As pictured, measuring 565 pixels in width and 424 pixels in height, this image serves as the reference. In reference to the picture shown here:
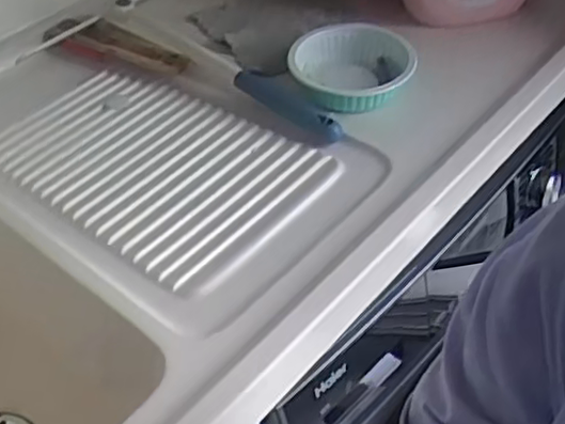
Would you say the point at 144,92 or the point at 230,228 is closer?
the point at 230,228

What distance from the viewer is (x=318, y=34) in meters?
0.81

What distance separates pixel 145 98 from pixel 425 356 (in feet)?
1.42

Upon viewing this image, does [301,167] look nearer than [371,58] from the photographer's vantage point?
Yes

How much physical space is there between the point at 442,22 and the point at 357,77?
14.3 centimetres

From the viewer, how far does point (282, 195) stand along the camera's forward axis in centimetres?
68.4

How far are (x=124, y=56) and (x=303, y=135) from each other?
0.27 metres

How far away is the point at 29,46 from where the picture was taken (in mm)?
938

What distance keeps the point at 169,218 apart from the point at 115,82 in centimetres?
25.1

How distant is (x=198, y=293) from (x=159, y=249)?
6.9 centimetres

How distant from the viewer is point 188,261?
628 millimetres

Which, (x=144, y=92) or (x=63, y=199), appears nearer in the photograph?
(x=63, y=199)

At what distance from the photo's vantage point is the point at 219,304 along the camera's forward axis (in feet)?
1.92

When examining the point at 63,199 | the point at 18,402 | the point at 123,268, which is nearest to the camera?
the point at 123,268

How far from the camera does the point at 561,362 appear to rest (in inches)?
10.27

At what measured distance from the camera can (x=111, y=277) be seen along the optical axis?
611 mm

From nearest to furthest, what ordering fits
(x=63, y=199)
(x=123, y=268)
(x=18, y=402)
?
(x=123, y=268), (x=63, y=199), (x=18, y=402)

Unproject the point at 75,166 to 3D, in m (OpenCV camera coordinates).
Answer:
(-0.222, -0.049, 0.748)

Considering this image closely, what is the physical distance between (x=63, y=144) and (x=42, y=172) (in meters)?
0.06

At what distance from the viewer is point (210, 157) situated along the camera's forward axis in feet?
2.41

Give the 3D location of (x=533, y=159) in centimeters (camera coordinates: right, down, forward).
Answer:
(29.8, -6.2, 85.2)

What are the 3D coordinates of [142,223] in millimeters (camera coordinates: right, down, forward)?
(-133, 11, 670)

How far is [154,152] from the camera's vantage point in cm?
75.4
